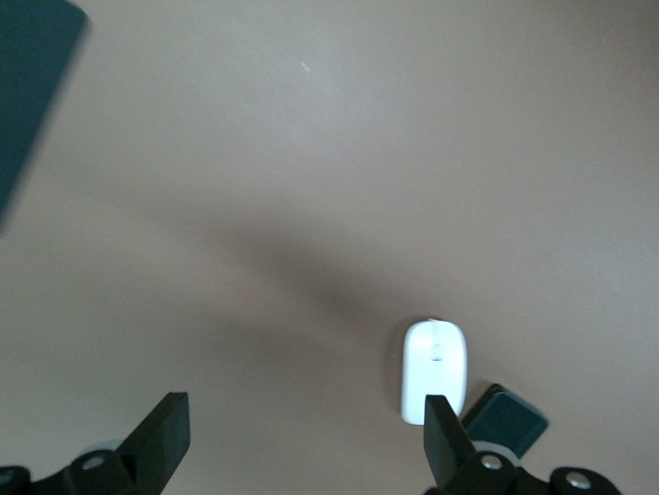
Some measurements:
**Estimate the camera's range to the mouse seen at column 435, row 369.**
The depth of the mouse seen at column 435, row 369 is 37.7 cm.

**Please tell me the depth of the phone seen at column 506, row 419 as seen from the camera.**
From the lens, the phone seen at column 506, row 419 is about 40.4 cm away.

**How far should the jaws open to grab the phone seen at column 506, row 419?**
Measured across, the phone seen at column 506, row 419 comes to 5.5 cm.

